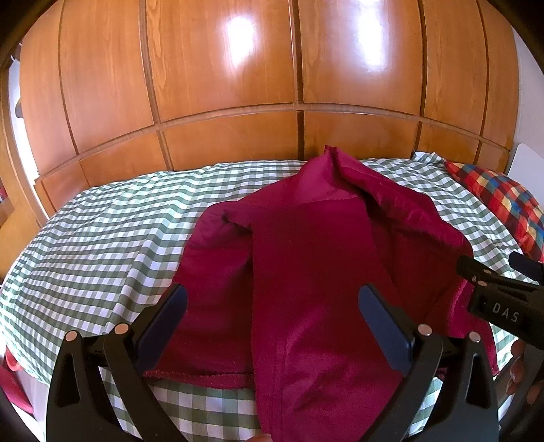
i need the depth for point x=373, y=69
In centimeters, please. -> Maybe 39.7 cm.
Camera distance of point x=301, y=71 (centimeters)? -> I'd estimate 42.1 cm.
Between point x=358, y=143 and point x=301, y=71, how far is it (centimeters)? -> roughly 26.2 cm
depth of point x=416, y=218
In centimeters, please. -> Maybe 24.6 cm.
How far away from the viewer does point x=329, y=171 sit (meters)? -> 0.373 m from the camera.
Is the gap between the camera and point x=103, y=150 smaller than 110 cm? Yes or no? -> yes
